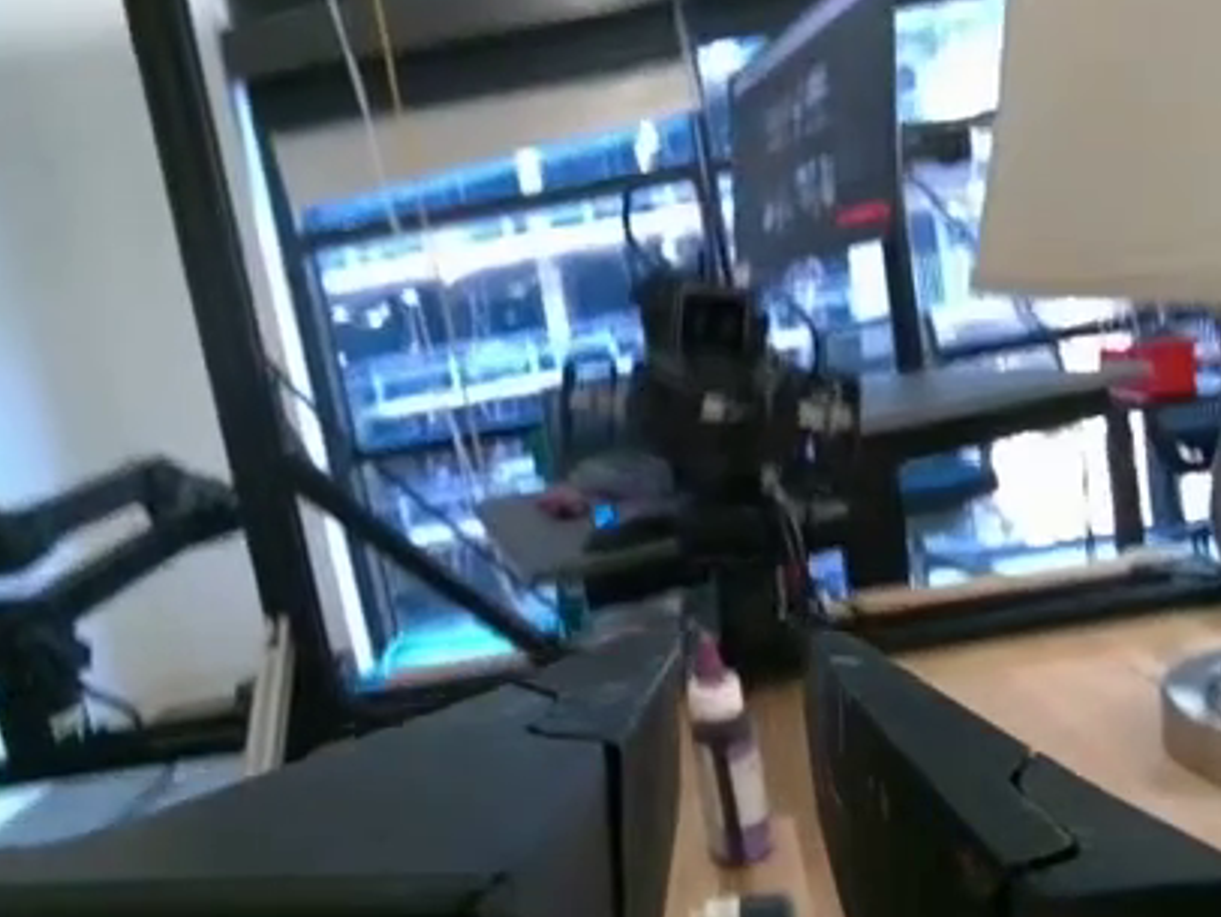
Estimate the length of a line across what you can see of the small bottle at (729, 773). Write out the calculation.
Physical size ≈ 11.7 cm
Edge pixels: (707, 637), (745, 865)
Size in pixels = √((745 - 707)² + (865 - 637)²) = 231 px
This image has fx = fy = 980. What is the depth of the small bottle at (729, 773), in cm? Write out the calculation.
Distance from the camera = focal length · physical size / size in pixels = 980 · 11.7 / 231 = 49.6 cm
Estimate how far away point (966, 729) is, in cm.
8.0
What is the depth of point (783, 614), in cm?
77.0
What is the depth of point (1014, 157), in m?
0.47
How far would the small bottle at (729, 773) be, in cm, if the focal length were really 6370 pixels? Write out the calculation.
Distance from the camera = focal length · physical size / size in pixels = 6370 · 11.7 / 231 = 322.6 cm
